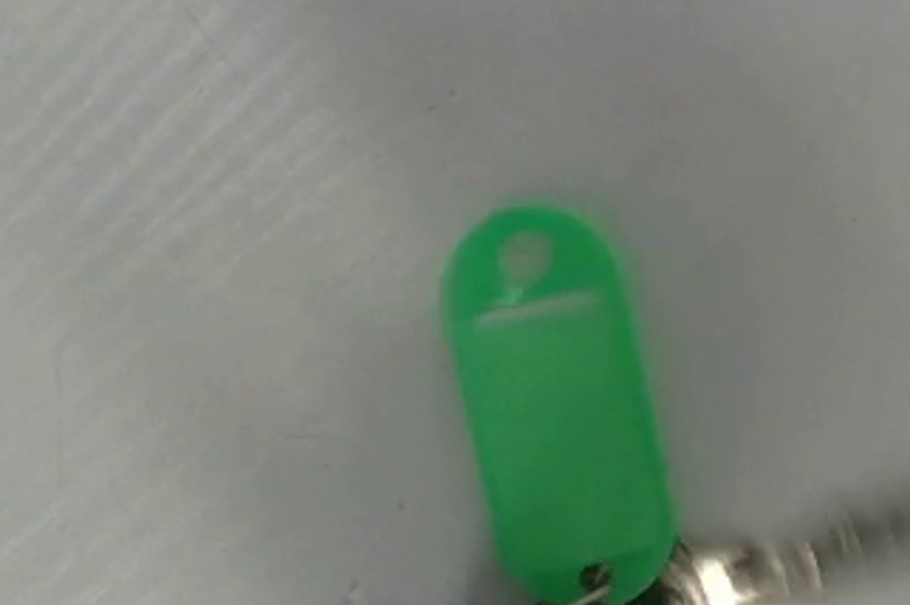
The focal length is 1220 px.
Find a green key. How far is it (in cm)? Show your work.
Position in the image: (538, 312)
Opposite edges: (514, 210), (595, 563)
Span in pixels = sqrt((595 - 514)^2 + (563 - 210)^2) = 362 px
Real span ≈ 4.4 cm
Distance = focal length * real span / span in pixels = 1220 * 4.4 / 362 = 14.8 cm
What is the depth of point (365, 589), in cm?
15.5
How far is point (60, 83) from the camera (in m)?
0.145
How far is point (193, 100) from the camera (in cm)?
14.6
